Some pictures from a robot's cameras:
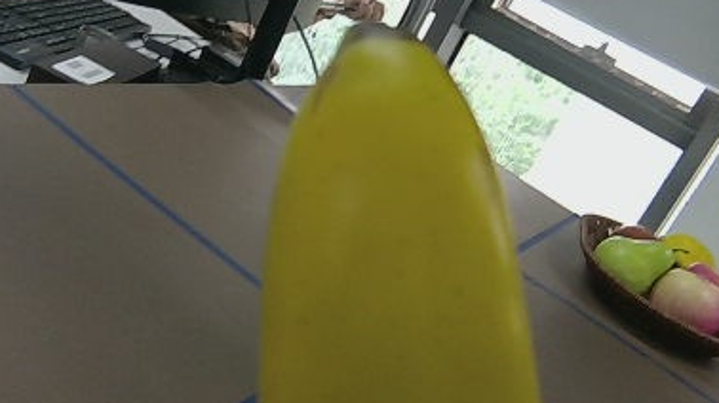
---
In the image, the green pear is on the right.
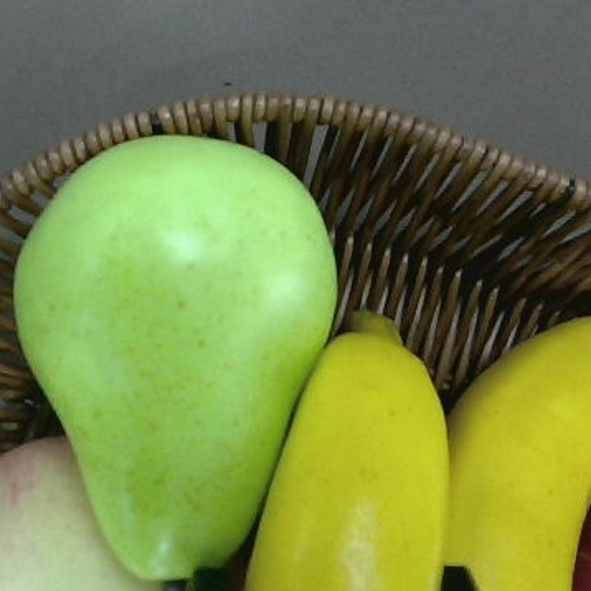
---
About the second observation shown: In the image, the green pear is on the left.
